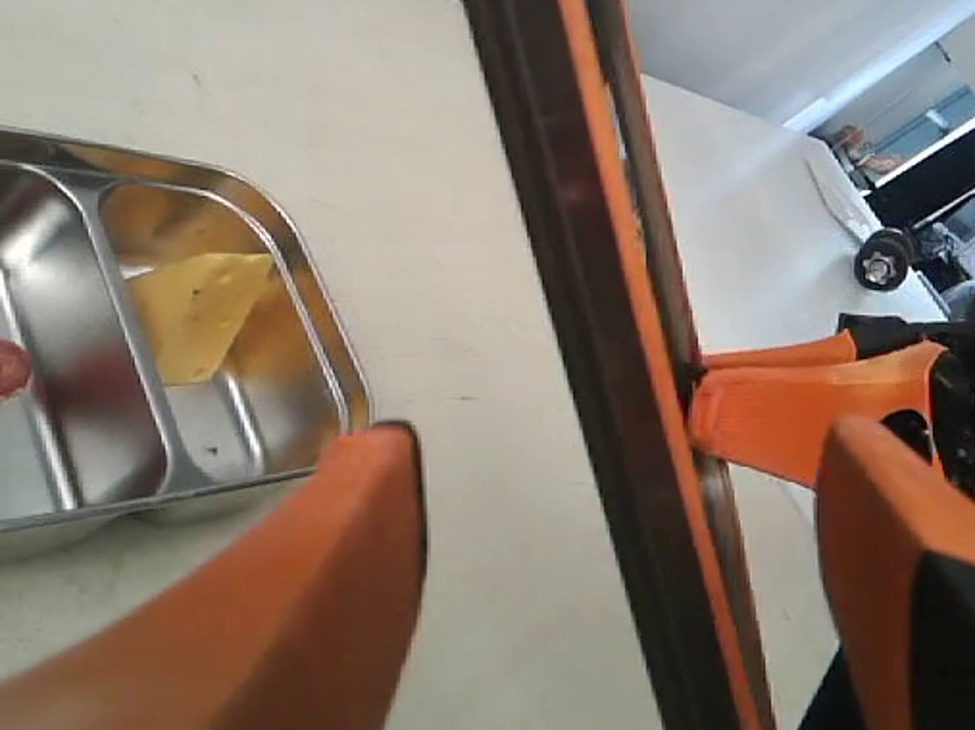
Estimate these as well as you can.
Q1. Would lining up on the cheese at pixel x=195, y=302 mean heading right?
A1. No.

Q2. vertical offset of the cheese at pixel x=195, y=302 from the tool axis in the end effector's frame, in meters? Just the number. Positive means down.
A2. 0.093

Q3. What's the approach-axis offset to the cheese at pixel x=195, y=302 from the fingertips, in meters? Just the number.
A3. 0.262

